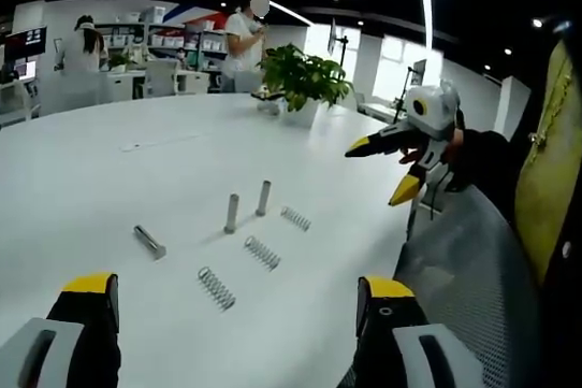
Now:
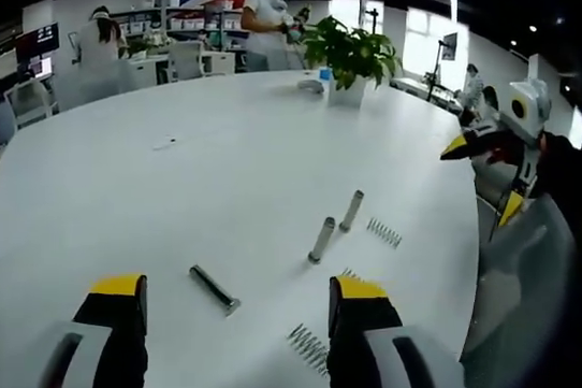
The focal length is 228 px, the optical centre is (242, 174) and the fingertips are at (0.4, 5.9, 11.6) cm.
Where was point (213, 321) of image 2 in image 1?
[145, 262]
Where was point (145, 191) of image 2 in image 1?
[112, 180]
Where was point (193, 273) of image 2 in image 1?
[136, 230]
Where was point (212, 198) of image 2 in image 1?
[161, 187]
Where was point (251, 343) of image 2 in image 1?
[170, 279]
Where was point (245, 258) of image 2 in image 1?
[176, 225]
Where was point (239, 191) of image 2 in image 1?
[183, 184]
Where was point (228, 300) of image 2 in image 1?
[157, 249]
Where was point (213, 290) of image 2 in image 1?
[148, 242]
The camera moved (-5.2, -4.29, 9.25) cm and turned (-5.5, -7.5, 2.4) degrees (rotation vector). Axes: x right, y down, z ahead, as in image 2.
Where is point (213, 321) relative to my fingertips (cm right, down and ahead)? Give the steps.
In image 1: (145, 262)
Lens distortion: too large to triangulate
Estimated depth ≈ 16.6 cm
Right of the camera ≈ -2.5 cm
Down from the camera ≈ 12.8 cm
From the fingertips = (right, down, depth) - fingertips = (-2.5, 12.8, 16.6) - (0.4, 5.9, 11.6) = (-2.9, 6.9, 5.0) cm
Would the fingertips close on that exact spot? no
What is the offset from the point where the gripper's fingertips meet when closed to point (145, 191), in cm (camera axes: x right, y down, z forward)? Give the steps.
In image 1: (112, 180)
Lens distortion: noticeable, but triangulation still works here
With the camera's turn undone = (112, 180) rotated by (5.5, 7.5, -2.4) degrees = (149, 163)
Disparity in y = 163 - 191 = -28 px
Pixels from centre = 163 - 174 = -11 px
Depth = (focal length · move down - pixels from centre · move ahead) / disparity = (228 · (-4.29) - (-11) · 9.25) / (-28) = (-978.12 - (-101.75)) / (-28) = -876.37 / (-28) = 31.3 cm
Right of the camera ≈ -14.3 cm
Down from the camera ≈ 2.6 cm
From the fingertips = (right, down, depth) - fingertips = (-14.3, 2.6, 31.3) - (0.4, 5.9, 11.6) = (-14.7, -3.3, 19.7) cm
Would the fingertips close on that exact spot? no
